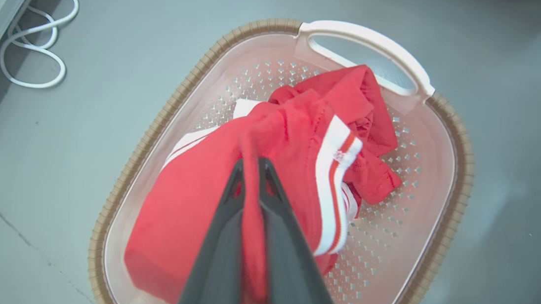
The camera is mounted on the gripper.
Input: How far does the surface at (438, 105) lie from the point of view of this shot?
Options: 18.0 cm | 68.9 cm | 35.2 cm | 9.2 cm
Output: 18.0 cm
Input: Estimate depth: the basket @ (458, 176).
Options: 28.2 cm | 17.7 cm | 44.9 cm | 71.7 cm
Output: 17.7 cm
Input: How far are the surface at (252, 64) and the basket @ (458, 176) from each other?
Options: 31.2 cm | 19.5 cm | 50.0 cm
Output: 19.5 cm
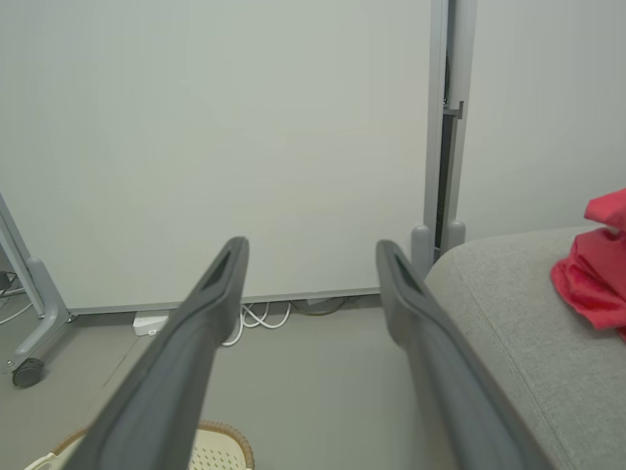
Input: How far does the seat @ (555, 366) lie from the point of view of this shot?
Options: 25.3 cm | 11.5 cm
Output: 25.3 cm
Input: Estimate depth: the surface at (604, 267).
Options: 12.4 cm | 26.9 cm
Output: 26.9 cm
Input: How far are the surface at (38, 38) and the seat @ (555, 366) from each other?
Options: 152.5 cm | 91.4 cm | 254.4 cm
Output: 91.4 cm
